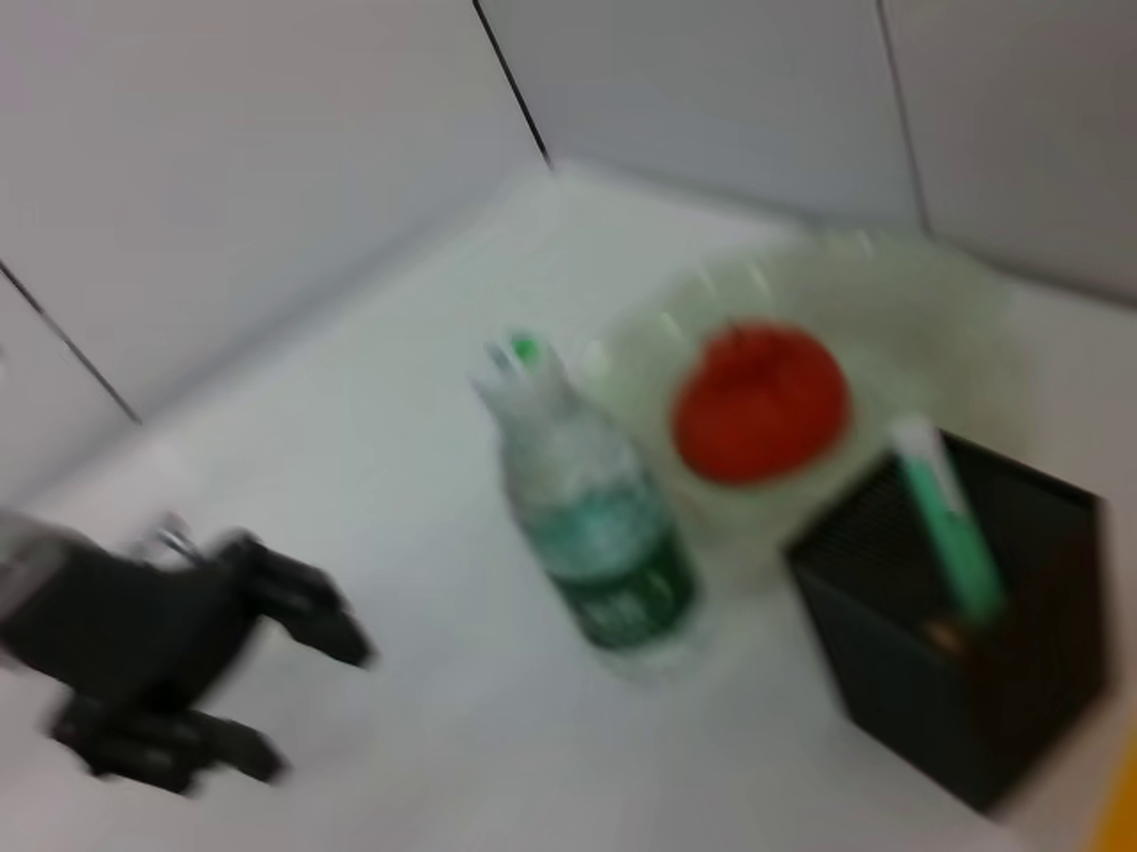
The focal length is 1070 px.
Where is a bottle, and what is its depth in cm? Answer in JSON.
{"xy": [587, 501], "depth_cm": 41.1}
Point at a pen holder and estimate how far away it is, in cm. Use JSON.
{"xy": [965, 702], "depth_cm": 33.6}
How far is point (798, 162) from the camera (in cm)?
68.1
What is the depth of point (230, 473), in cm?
79.8
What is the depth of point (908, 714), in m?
0.374
